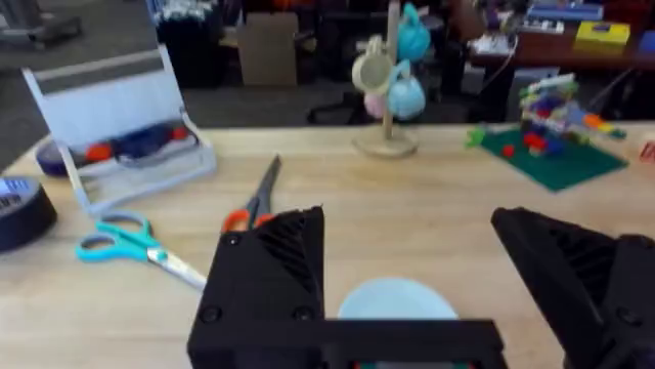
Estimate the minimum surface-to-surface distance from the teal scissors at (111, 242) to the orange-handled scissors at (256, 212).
61 mm
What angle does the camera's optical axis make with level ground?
36°
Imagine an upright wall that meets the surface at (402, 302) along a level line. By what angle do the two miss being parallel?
84°
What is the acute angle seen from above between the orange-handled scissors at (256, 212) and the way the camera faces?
20°
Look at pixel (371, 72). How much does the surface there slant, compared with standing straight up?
21°
